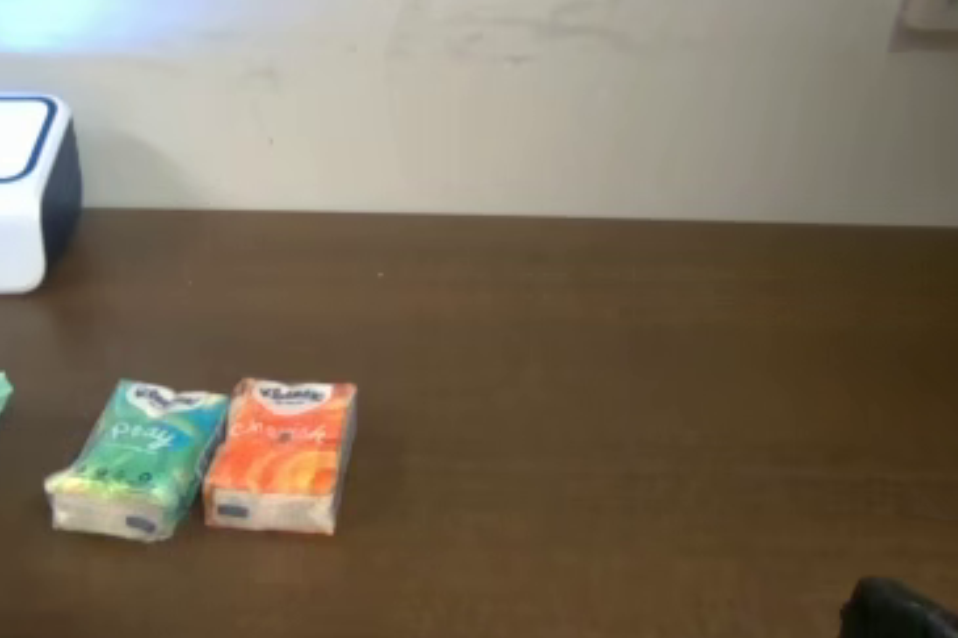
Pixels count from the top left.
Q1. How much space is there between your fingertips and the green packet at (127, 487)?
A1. 25.1 centimetres

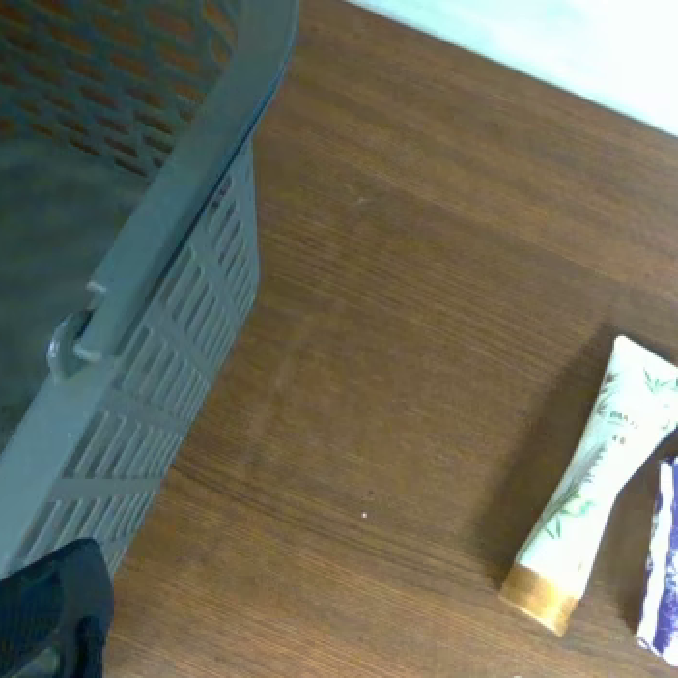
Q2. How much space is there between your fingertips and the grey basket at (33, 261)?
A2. 43.3 centimetres

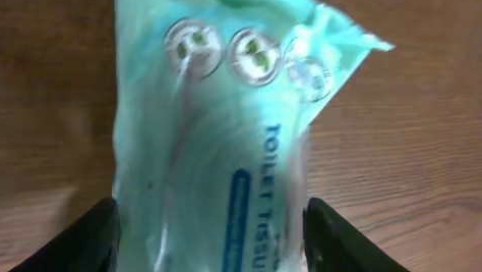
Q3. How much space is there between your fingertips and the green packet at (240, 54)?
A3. 4.8 centimetres

